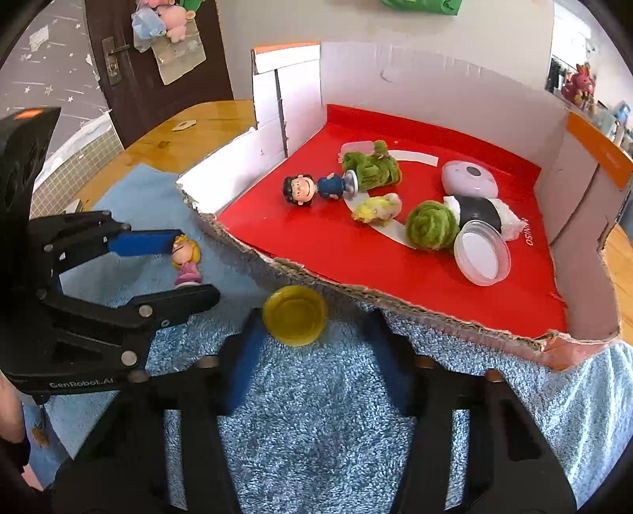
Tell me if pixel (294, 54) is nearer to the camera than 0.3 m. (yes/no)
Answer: yes
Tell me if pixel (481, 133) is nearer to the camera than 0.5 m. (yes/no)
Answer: yes
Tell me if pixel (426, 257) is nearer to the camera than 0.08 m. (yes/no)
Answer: no
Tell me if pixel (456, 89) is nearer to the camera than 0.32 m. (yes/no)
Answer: yes
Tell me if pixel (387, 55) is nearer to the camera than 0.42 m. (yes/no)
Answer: yes
